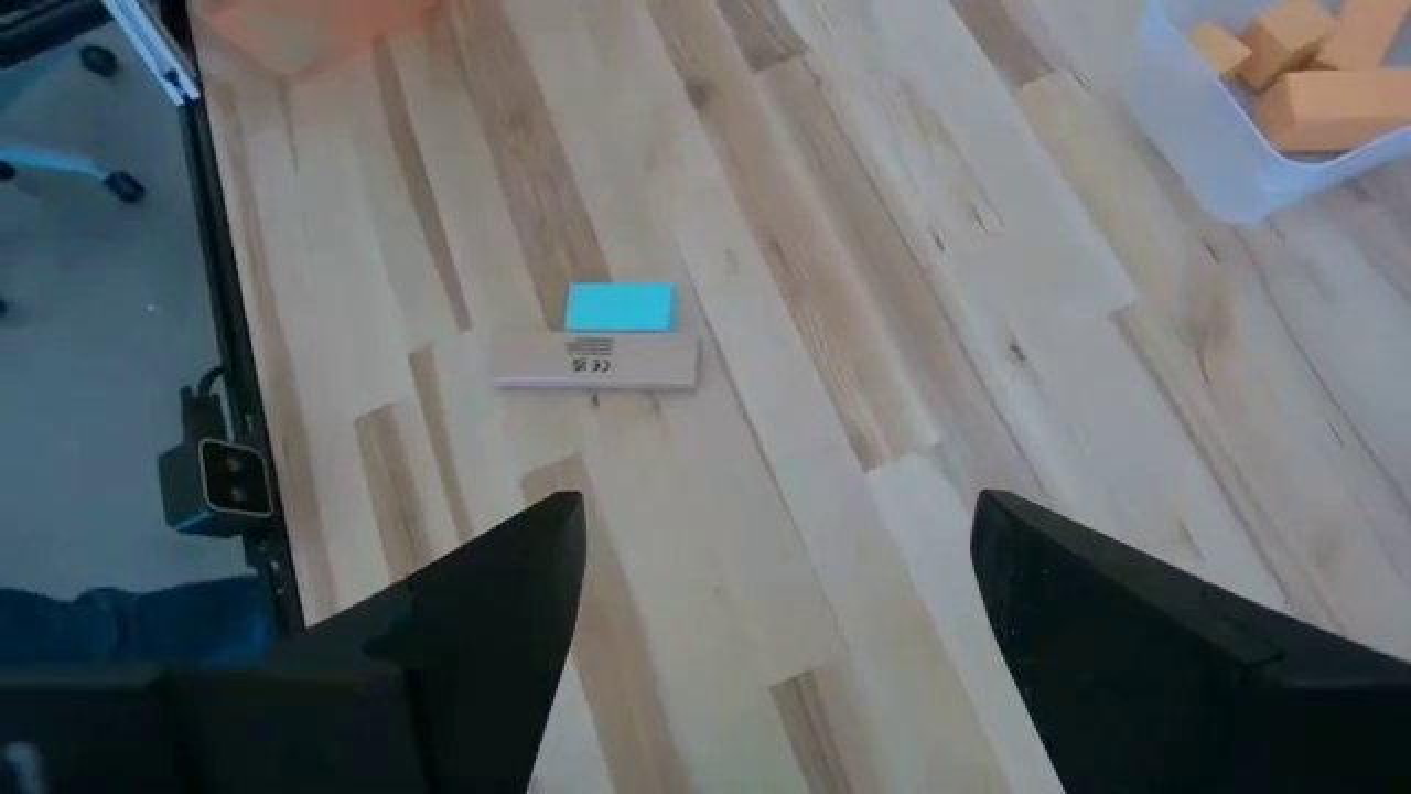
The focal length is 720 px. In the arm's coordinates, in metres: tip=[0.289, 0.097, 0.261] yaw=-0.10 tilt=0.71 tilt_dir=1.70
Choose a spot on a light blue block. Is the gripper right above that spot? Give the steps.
Light blue block: at (609, 307)
Going straight down, the gripper lands at: (840, 609)
Gap right in the image ≈ -0.121 m
Gap up in the image ≈ 0.168 m
Image right, in the arm's axes = (cos(yaw), sin(yaw)) = (cos(-0.10), sin(-0.10)) = (0.995, -0.100)
Image up, in the arm's axes = (-sin(yaw), cos(yaw)) = (0.100, 0.995)
Move = gap right × image right + gap up × image up = -0.121 × (0.995, -0.100) + 0.168 × (0.100, 0.995) = (-0.104, 0.179) m
Goal = tip + move = (0.289, 0.097) + (-0.104, 0.179) = (0.185, 0.276) m
Distance to move = √((-0.104)² + 0.179²) = 0.207 m
Lined up (within 0.02 m)? 0.207 ≥ 0.02, so no
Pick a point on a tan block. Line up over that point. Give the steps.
Tan block: at (1326, 111)
Going straight down, the gripper lands at: (840, 609)
Gap right in the image ≈ 0.261 m
Gap up in the image ≈ 0.241 m
Image right, in the arm's axes = (cos(yaw), sin(yaw)) = (cos(-0.10), sin(-0.10)) = (0.995, -0.100)
Image up, in the arm's axes = (-sin(yaw), cos(yaw)) = (0.100, 0.995)
Move = gap right × image right + gap up × image up = 0.261 × (0.995, -0.100) + 0.241 × (0.100, 0.995) = (0.284, 0.214) m
Goal = tip + move = (0.289, 0.097) + (0.284, 0.214) = (0.573, 0.311) m
Distance to move = √(0.284² + 0.214²) = 0.356 m
Already lined up (within 0.02 m)? 0.356 ≥ 0.02, so no
